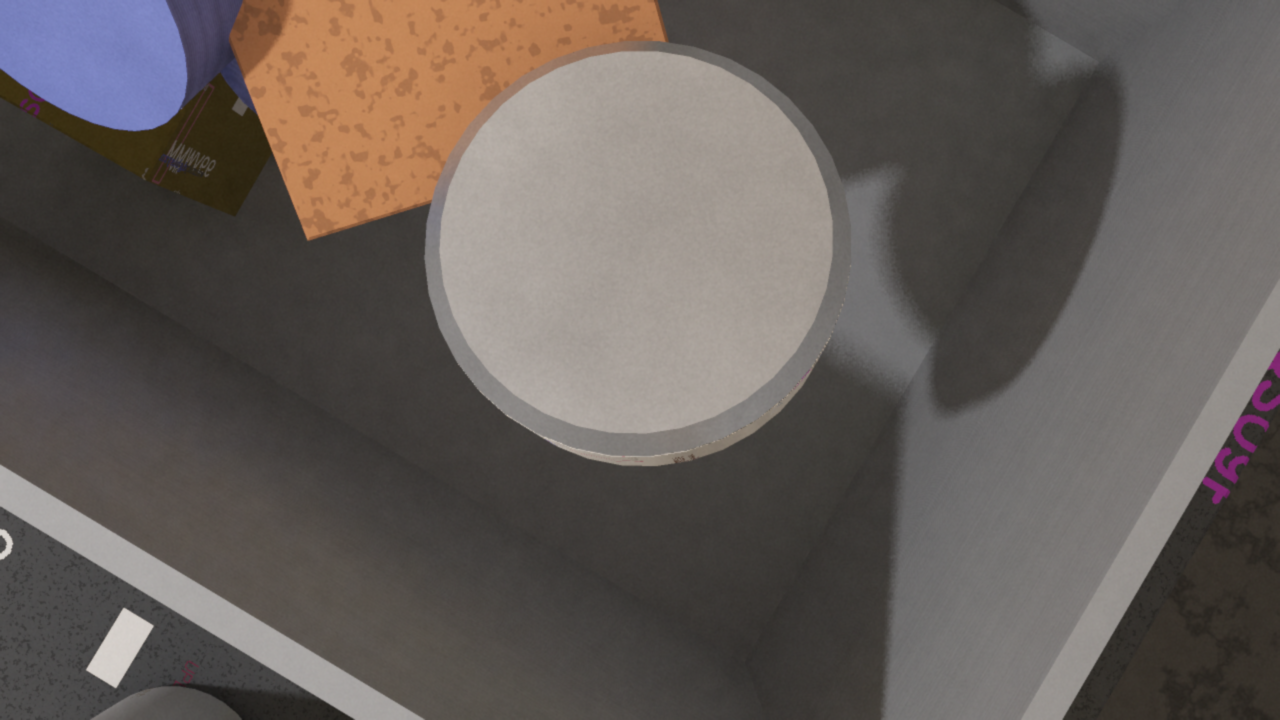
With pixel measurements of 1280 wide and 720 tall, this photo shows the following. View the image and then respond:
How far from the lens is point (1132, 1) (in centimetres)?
36.0

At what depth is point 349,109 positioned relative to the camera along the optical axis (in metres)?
0.26

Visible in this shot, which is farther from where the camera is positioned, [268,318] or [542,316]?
[268,318]

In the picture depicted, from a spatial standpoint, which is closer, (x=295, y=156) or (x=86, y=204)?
(x=295, y=156)

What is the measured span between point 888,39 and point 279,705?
32.2 cm

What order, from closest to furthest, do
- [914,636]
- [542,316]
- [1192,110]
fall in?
[542,316] → [914,636] → [1192,110]

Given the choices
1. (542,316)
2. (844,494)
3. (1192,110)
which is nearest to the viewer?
(542,316)

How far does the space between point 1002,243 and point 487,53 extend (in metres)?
0.21

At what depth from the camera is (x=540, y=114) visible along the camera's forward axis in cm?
22.8

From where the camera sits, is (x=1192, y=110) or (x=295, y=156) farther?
(x=1192, y=110)

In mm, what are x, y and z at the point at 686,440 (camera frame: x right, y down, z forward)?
(9, 15, 218)

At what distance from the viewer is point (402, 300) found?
0.41m

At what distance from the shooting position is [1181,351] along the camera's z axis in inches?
8.27

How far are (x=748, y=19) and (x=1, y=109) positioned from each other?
26.9 cm

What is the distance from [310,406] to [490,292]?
0.20m

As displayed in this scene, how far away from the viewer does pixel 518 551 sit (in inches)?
14.32

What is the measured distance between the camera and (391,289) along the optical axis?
16.05 inches

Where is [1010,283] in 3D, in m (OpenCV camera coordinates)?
(0.114, -0.024, 0.353)

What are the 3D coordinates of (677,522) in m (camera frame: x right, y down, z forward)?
(0.013, 0.058, 0.406)

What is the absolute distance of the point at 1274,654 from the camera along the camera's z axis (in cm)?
113.6

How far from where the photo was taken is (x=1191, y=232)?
23.8cm

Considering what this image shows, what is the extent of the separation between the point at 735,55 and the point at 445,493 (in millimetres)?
185

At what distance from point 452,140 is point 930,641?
0.15 metres
